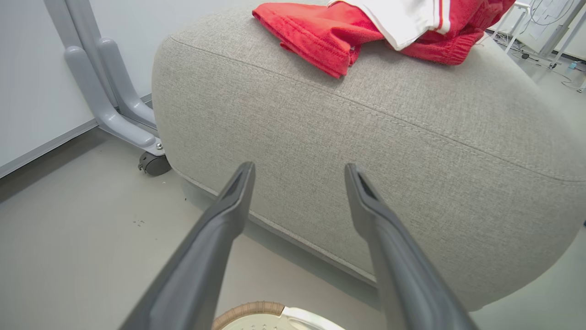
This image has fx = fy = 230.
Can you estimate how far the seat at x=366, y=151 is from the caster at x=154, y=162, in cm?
approx. 47.5 centimetres
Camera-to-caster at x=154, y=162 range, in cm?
approx. 49.6 centimetres
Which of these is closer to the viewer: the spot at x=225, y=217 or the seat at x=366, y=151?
the spot at x=225, y=217
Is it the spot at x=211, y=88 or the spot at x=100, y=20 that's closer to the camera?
the spot at x=211, y=88
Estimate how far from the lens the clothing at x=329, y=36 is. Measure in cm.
approx. 19.7 centimetres
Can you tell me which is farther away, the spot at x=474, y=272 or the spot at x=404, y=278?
the spot at x=474, y=272
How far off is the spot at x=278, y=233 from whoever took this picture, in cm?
approx. 37.8 centimetres
